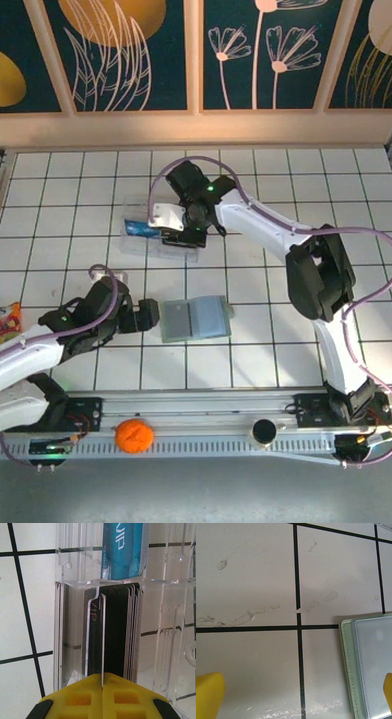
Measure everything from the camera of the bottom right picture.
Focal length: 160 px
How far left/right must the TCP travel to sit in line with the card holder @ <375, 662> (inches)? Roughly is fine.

Probably 3 in right.

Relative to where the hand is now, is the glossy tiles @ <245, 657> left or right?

Left!

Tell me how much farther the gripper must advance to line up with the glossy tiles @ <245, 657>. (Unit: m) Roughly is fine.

0.03 m in the pointing direction.

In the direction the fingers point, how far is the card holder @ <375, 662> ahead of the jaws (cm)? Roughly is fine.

About 5 cm.

